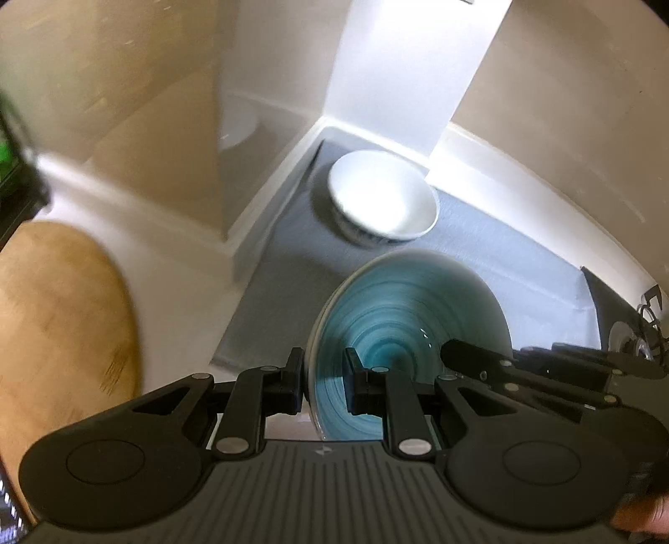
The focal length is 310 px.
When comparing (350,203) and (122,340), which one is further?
(350,203)

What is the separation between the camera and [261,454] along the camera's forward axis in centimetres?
6.1

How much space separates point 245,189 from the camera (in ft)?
0.807

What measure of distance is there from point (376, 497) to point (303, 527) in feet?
0.048

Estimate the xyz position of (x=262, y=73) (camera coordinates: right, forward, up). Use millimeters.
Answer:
(-40, 170, 139)

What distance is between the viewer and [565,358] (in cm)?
14.5

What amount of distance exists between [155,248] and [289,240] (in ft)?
0.437

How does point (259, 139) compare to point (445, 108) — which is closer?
point (259, 139)

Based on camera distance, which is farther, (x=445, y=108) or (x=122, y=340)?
(x=445, y=108)

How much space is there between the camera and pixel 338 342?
0.174 m

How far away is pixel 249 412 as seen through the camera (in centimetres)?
7.8

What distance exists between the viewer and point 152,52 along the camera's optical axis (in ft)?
0.379

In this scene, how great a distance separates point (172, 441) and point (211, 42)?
15.6 centimetres

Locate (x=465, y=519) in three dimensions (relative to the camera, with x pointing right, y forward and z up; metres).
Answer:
(0.024, 0.041, -0.039)

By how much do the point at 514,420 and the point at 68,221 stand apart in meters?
0.418

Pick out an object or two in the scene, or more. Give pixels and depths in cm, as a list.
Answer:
- wooden board (59,318): 21.6 cm
- white bowl (383,201): 34.9 cm
- worktop (176,293): 27.2 cm
- teal bowl (412,331): 19.4 cm
- grey mat (523,260): 37.6 cm

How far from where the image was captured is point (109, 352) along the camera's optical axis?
0.220 metres

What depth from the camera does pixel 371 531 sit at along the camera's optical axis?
4.1cm
